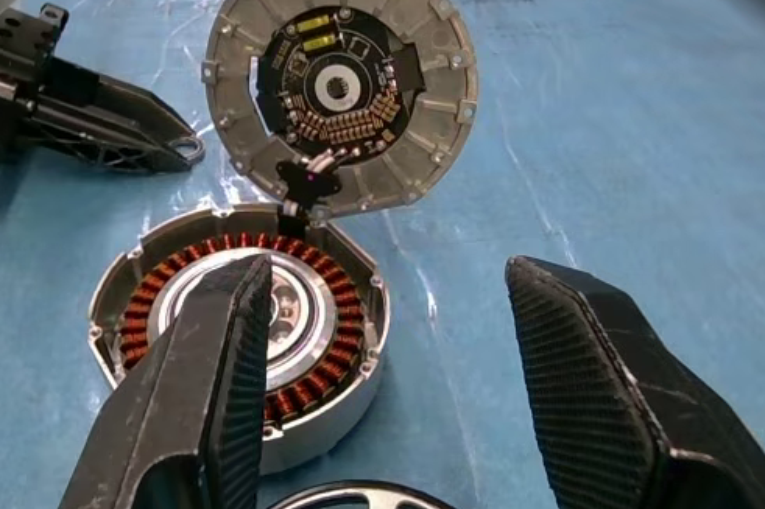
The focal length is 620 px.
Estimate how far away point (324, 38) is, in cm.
20.3
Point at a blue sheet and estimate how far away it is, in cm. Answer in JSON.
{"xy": [644, 14], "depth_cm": 43.3}
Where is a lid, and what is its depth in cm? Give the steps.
Position in the image: (338, 67)
Edge pixels: (209, 106), (472, 50)
Apparent size = sqrt((472 - 209)^2 + (106 - 50)^2) = 269 px
True size ≈ 9.1 cm
Distance = focal length * true size / apparent size = 620 * 9.1 / 269 = 21.0 cm
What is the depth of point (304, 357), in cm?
18.6
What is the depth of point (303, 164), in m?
0.221
